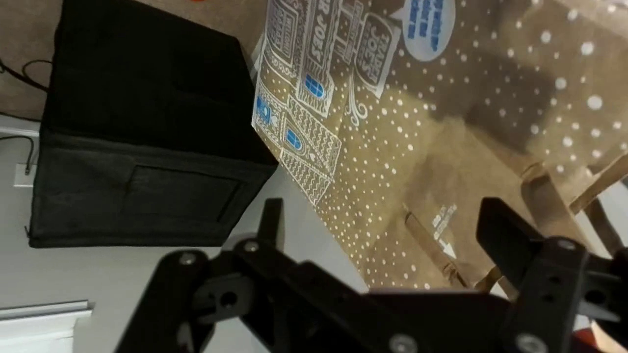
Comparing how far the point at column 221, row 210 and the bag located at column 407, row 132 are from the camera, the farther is the point at column 221, row 210.
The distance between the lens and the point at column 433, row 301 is nine centimetres.
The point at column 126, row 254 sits one hundred twenty-nine centimetres from the camera.
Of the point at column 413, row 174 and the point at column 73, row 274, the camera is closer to the point at column 413, row 174.
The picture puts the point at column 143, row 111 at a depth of ninety-nine centimetres.
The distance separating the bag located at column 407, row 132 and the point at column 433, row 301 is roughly eighteen centimetres.
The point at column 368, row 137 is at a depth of twenty-nine centimetres.
